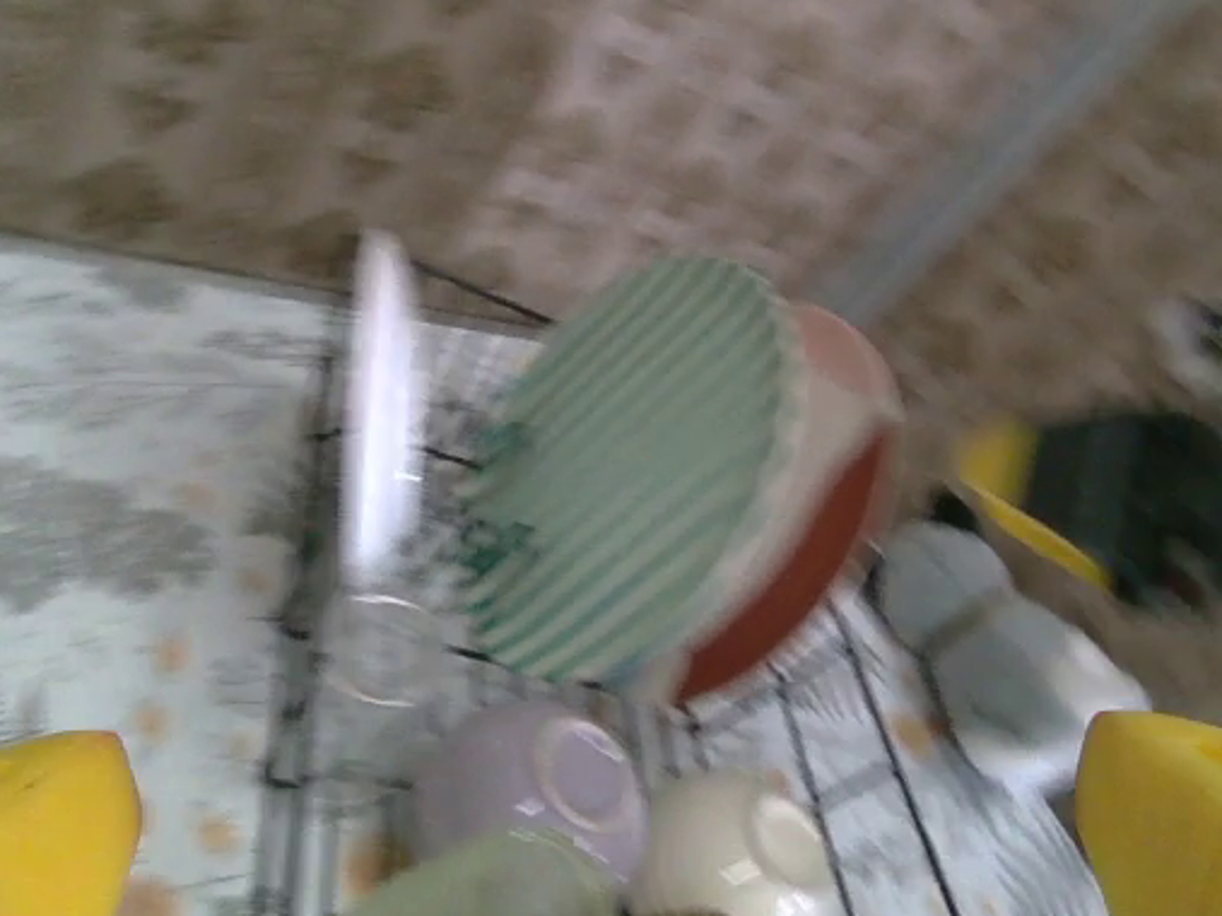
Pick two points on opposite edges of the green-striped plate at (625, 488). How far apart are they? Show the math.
Actual size ≈ 24.0 cm
Edges: (542, 677), (721, 260)
Apparent size = √((721 - 542)² + (677 - 260)²) = 454 px
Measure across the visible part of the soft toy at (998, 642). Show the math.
Actual size ≈ 11.2 cm
Edges: (939, 699), (1038, 605)
Apparent size = √((1038 - 939)² + (699 - 605)²) = 137 px
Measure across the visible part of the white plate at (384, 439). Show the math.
Actual size ≈ 16.1 cm
Edges: (378, 583), (389, 236)
Apparent size = √((389 - 378)² + (583 - 236)²) = 347 px
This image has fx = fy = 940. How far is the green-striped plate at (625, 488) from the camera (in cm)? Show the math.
Distance from the camera = focal length · actual size / apparent size = 940 · 24.0 / 454 = 49.7 cm
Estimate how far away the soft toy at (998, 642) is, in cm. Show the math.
Distance from the camera = focal length · actual size / apparent size = 940 · 11.2 / 137 = 76.8 cm
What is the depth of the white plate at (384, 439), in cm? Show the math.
Distance from the camera = focal length · actual size / apparent size = 940 · 16.1 / 347 = 43.6 cm
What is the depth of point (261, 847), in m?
0.41
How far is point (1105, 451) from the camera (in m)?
0.36
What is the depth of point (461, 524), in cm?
58.9
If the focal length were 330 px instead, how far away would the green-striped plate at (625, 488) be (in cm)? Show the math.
Distance from the camera = focal length · actual size / apparent size = 330 · 24.0 / 454 = 17.4 cm
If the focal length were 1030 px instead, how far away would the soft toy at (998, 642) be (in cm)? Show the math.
Distance from the camera = focal length · actual size / apparent size = 1030 · 11.2 / 137 = 84.2 cm
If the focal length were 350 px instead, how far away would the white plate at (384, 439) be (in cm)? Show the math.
Distance from the camera = focal length · actual size / apparent size = 350 · 16.1 / 347 = 16.2 cm
